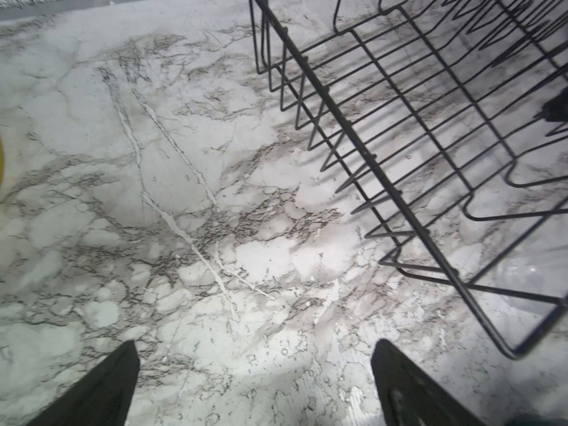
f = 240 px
On the wrist cam picture, the rack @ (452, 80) is away from where the fingers aim, vertically, by 10cm up.
Measured against the claw, the rack lies right.
The along-axis distance from the fingertips to the rack works out to 29cm.
